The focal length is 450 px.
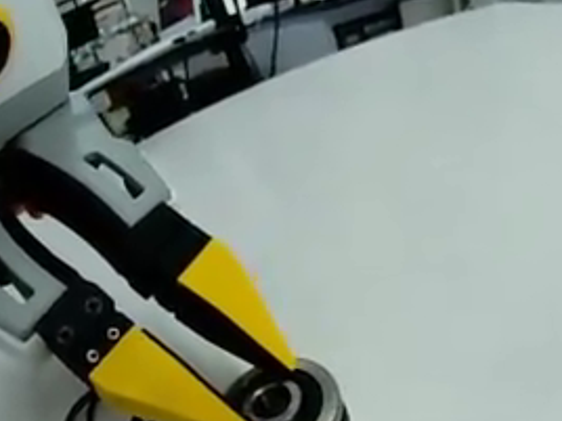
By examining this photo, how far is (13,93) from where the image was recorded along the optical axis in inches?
3.88

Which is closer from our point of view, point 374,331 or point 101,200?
point 101,200

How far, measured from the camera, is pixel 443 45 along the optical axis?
59.6cm

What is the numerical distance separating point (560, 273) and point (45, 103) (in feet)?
0.664

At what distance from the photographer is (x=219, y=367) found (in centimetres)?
17.7

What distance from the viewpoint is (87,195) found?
0.444 ft

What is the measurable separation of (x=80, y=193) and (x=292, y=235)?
0.451ft

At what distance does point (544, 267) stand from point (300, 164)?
20.4 centimetres

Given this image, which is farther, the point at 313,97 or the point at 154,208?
the point at 313,97

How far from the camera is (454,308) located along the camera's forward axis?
0.165m

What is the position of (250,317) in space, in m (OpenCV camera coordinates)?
(-0.010, 0.033, 0.134)

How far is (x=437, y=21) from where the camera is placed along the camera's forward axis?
79.9 centimetres

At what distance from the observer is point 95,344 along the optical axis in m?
0.114

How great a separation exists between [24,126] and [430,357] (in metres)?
0.160

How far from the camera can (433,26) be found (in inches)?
30.17

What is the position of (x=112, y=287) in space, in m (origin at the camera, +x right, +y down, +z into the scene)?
(-0.109, 0.048, 0.267)

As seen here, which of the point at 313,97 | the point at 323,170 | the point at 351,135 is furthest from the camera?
the point at 313,97

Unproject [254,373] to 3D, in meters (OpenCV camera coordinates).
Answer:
(-0.009, 0.054, 0.141)

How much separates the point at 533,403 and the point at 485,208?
0.402ft

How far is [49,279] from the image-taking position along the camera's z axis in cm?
11.8

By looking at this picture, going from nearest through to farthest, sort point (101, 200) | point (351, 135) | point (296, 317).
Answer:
1. point (101, 200)
2. point (296, 317)
3. point (351, 135)

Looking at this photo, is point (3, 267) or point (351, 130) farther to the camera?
point (351, 130)

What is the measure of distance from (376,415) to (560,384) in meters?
0.064
